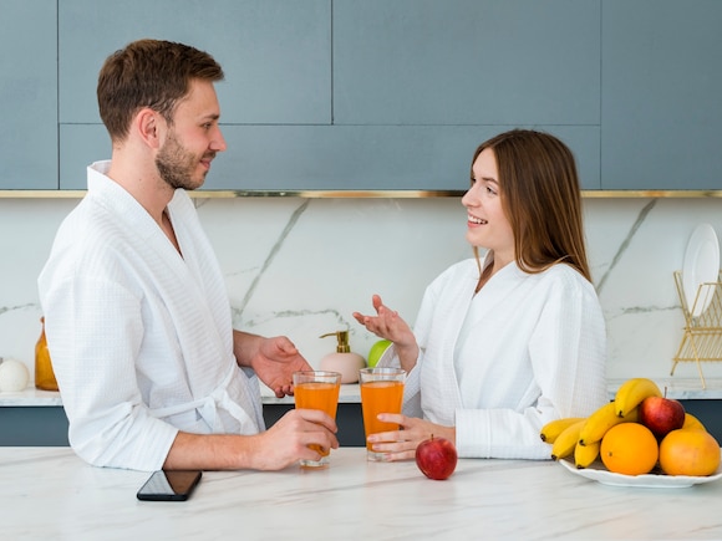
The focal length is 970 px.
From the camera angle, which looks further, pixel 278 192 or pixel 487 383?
pixel 278 192

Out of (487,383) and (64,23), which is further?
(64,23)

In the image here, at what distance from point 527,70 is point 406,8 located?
16.3 inches

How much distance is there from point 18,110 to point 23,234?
1.69 ft

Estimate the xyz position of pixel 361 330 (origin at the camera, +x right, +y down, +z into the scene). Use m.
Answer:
(0.00, 0.21, 3.35)

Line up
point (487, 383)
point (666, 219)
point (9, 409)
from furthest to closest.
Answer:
point (666, 219)
point (9, 409)
point (487, 383)

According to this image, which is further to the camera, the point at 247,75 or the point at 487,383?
the point at 247,75

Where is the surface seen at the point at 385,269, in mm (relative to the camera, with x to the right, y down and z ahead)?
(83, -4, 3340)

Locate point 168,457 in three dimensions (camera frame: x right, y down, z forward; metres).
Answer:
(-0.31, 0.30, 1.59)

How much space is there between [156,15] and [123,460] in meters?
1.73

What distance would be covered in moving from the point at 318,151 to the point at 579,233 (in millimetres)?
1097

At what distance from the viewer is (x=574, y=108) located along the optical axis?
9.81 ft

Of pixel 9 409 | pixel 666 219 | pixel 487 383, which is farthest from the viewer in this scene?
pixel 666 219

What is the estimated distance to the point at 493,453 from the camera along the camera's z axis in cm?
170

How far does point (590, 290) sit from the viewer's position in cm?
193

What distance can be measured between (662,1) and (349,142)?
106 cm

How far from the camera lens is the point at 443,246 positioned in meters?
3.33

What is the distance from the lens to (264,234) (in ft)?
10.9

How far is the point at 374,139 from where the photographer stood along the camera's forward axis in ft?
9.74

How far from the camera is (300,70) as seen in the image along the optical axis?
9.70ft

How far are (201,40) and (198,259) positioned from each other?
110 centimetres

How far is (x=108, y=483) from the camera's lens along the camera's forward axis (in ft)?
4.99

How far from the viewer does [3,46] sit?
9.58ft
